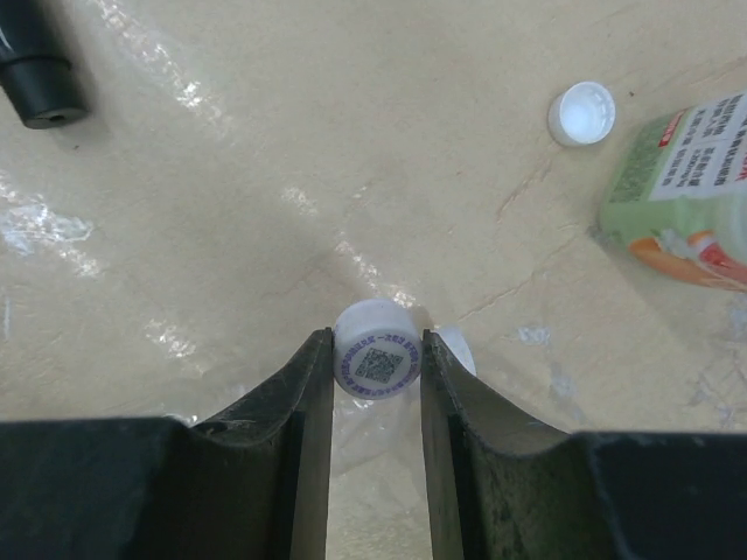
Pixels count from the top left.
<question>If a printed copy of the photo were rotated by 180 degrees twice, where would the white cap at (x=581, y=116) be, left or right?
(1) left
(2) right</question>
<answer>2</answer>
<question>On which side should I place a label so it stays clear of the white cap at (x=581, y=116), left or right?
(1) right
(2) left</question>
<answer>2</answer>
